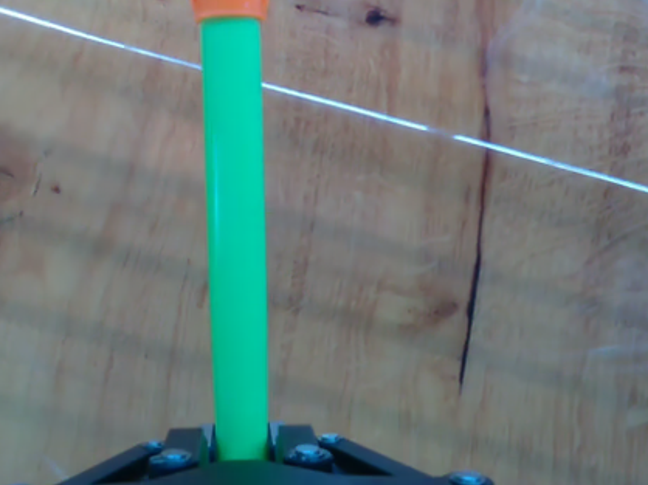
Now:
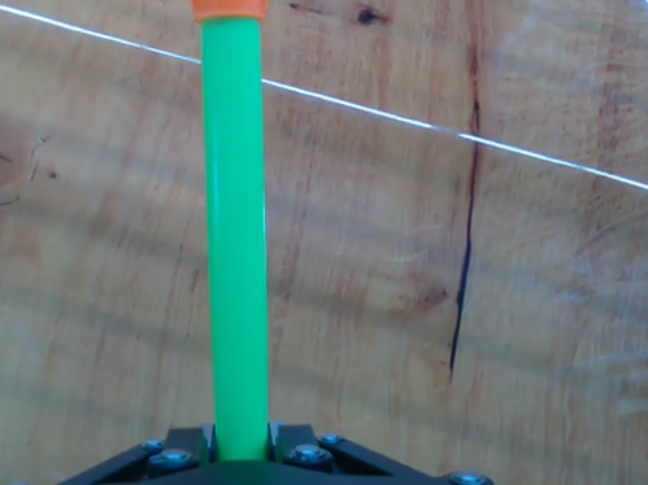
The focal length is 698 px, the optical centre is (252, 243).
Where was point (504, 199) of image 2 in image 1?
[514, 207]
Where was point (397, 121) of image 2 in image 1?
[406, 128]
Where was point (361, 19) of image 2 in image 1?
[369, 20]
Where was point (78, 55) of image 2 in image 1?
[79, 62]
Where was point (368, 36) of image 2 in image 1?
[376, 38]
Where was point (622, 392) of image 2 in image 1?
[630, 403]
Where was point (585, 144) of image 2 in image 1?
[596, 151]
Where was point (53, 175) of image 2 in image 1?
[56, 190]
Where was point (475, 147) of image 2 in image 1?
[485, 155]
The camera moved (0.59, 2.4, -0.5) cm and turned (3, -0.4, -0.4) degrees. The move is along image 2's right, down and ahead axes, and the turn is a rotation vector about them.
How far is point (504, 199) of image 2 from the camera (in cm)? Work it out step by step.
In image 1: (514, 207)
Lens distortion: small
With the camera's turn undone = (514, 207) rotated by (-3, 0.4, 0.4) degrees = (519, 245)
Disparity in y = 245 - 199 = 46 px
Pixels from centre = 245 - 243 = 2 px
Depth = (focal length * move down - pixels from centre * move ahead) / disparity = (698 * 2.4 - 2 * (-0.5)) / 46 = (1675.2 - (-1)) / 46 = 1676.2 / 46 = 36.4 cm
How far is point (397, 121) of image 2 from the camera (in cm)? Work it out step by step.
In image 1: (406, 128)
Lens distortion: small
With the camera's turn undone = (406, 128) rotated by (-3, 0.4, 0.4) degrees = (411, 166)
Disparity in y = 166 - 121 = 45 px
Pixels from centre = 166 - 243 = -77 px
Depth = (focal length * move down - pixels from centre * move ahead) / disparity = (698 * 2.4 - (-77) * (-0.5)) / 45 = (1675.2 - 38.5) / 45 = 1636.7 / 45 = 36.4 cm
